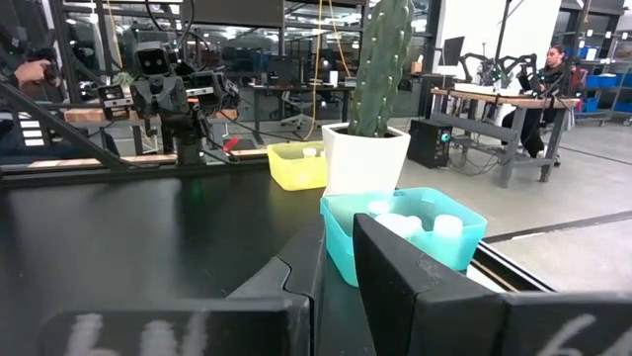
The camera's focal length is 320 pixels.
The distance from the camera to the surface at (561, 193) is 2.79 metres.
Measured from the camera, the surface at (614, 155) is 3.90 metres away.
The depth of the surface at (499, 121) exceeds that of the surface at (560, 83) by 0.54 metres.
